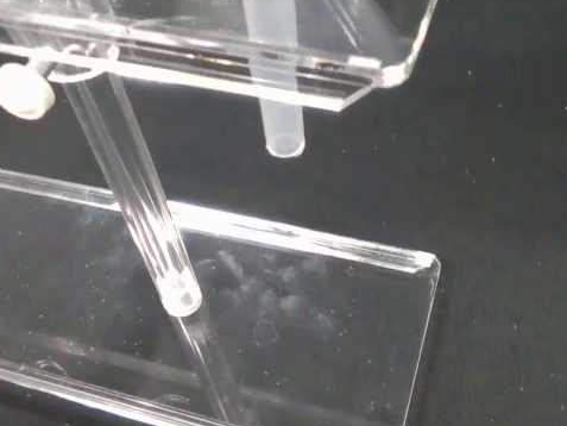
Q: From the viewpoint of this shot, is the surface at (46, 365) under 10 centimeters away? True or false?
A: False
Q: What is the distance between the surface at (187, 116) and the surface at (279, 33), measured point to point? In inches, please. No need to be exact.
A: That's roughly 10 inches.
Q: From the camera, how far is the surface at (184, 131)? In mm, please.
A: That's 373 millimeters.
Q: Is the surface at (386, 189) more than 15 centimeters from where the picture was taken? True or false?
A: True
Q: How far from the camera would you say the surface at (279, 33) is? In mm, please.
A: About 127 millimeters from the camera.
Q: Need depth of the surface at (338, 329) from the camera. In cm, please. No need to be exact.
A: The depth is 29 centimeters.
